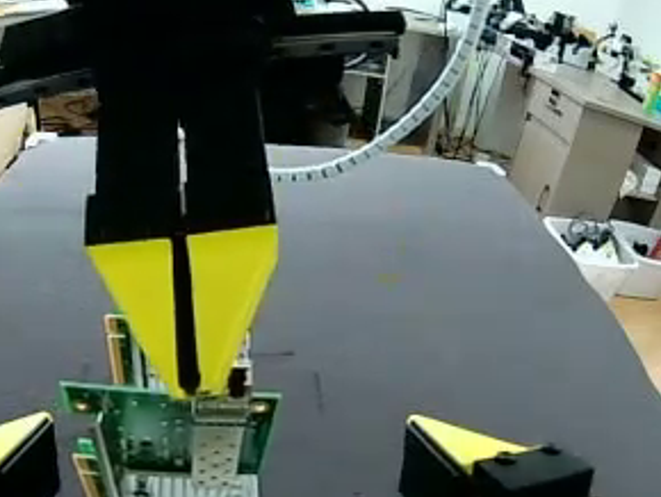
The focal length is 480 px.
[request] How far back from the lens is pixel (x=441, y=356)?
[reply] 37.2 cm.
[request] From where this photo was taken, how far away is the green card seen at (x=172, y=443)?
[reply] 14.1 cm.
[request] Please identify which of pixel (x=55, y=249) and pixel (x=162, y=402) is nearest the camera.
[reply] Pixel (x=162, y=402).
